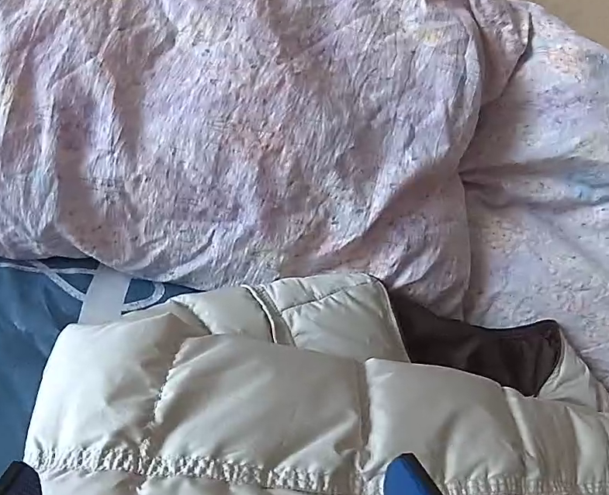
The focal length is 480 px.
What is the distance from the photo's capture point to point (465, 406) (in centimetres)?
22.6

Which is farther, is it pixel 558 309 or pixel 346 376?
pixel 558 309

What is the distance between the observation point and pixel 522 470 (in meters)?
0.201

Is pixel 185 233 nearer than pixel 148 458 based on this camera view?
No

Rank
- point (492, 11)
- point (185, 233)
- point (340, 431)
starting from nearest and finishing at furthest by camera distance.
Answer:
1. point (340, 431)
2. point (185, 233)
3. point (492, 11)

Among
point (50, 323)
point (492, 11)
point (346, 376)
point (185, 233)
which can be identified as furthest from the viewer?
point (492, 11)

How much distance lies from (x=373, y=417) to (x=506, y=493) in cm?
7.7

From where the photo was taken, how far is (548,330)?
0.397 metres

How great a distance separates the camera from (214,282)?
1.113 ft

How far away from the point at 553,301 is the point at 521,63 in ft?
0.714

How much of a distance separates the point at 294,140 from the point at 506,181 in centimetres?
21.7

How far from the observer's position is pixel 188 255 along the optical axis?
0.326 metres

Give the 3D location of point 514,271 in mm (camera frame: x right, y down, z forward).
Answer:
(191, 14, 403)

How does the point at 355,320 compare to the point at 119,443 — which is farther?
the point at 355,320

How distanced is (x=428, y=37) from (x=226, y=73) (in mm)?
160

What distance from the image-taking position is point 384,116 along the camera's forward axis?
13.47 inches

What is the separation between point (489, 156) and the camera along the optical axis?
1.357ft

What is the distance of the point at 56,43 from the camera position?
28.0cm

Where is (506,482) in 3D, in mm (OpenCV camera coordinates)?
(102, 105, 195)

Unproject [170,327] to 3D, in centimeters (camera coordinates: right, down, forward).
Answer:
(-7.0, 4.1, 24.1)

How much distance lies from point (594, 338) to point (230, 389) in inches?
15.33

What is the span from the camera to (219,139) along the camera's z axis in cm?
30.2

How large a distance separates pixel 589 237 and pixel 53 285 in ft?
1.590
